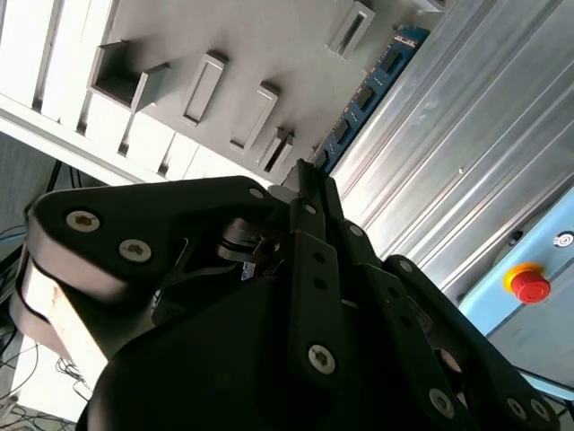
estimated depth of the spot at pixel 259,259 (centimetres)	12
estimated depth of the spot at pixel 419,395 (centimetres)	7
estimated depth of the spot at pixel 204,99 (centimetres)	29
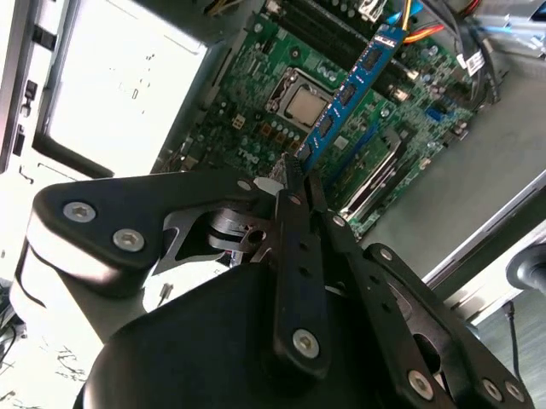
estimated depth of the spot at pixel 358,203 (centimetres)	34
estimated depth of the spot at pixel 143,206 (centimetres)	9
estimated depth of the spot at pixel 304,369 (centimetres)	6
